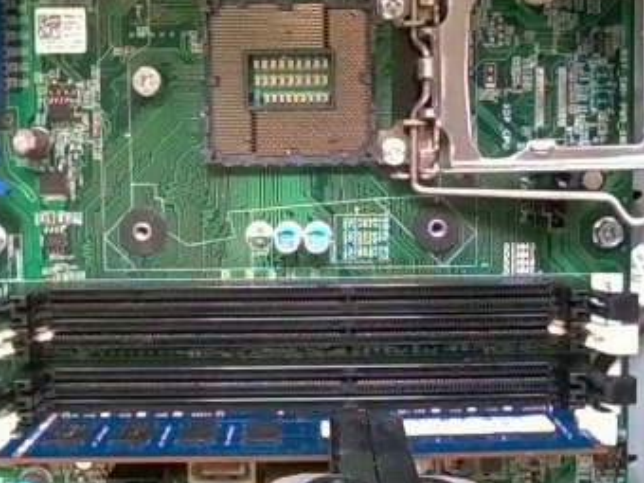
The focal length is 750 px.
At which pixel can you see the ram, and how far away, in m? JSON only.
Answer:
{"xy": [203, 434], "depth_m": 0.172}

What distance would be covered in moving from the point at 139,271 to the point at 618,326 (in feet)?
0.387

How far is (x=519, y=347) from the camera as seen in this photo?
0.191 meters

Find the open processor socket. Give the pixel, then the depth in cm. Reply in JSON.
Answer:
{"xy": [285, 82], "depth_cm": 18.6}

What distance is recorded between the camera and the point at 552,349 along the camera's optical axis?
0.190 m

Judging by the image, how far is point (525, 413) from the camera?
0.597 feet

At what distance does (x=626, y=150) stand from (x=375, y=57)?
6.3 cm

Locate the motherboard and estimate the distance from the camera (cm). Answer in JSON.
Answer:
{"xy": [107, 161], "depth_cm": 18.9}

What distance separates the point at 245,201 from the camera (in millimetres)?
190

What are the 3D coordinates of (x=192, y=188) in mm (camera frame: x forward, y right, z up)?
(190, -33, 14)

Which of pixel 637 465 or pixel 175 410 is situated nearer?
pixel 175 410

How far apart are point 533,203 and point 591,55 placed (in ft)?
0.131

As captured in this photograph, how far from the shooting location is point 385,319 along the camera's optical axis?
18.9cm

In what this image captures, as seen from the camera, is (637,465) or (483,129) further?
(637,465)

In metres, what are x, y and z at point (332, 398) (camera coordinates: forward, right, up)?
(0.191, 0.003, -0.039)

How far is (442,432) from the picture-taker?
0.175m

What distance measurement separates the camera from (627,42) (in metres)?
0.186

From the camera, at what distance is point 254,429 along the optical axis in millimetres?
176

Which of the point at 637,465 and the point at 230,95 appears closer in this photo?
the point at 230,95

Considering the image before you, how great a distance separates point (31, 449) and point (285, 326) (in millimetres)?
65
